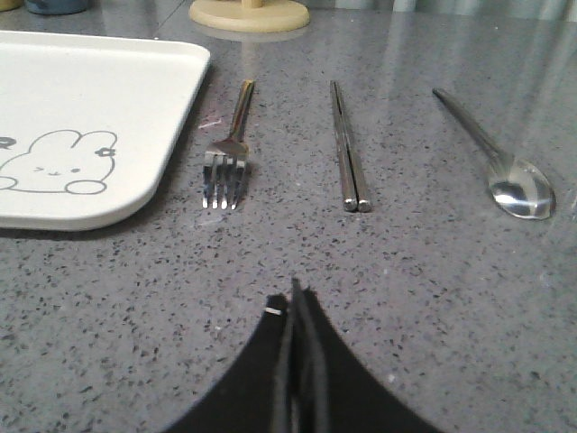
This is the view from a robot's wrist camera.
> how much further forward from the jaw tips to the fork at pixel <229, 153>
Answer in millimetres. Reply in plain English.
Estimated 141 millimetres.
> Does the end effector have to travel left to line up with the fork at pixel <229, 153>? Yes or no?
yes
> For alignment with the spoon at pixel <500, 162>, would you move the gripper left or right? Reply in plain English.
I'm going with right.
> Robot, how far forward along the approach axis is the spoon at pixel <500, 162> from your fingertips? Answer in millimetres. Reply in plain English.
Around 177 millimetres forward.
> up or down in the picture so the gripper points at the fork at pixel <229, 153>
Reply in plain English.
Go up to aim at the fork at pixel <229, 153>.
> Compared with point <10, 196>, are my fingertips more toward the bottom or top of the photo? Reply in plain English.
The fingertips are nearer the bottom of the photo than point <10, 196>.
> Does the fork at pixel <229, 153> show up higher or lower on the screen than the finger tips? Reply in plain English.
The fork at pixel <229, 153> is higher in the picture.
